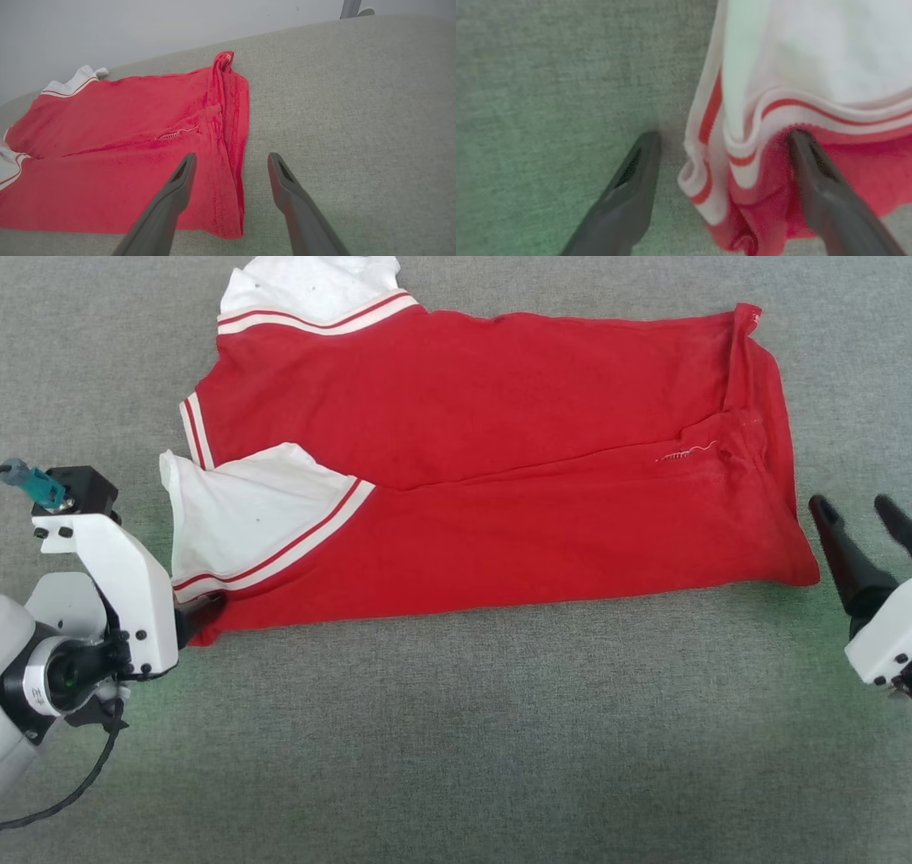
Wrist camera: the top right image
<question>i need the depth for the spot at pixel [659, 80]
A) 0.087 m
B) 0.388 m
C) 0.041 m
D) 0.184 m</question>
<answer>A)</answer>
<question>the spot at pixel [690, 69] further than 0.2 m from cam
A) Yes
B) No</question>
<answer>B)</answer>
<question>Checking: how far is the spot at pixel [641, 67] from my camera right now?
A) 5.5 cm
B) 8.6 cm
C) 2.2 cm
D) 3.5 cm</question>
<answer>B)</answer>
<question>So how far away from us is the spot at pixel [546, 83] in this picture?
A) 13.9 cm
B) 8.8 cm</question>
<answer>B)</answer>
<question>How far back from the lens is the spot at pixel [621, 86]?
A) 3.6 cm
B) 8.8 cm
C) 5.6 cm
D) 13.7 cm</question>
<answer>B)</answer>
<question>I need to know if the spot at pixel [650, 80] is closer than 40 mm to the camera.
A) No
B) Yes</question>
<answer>A)</answer>
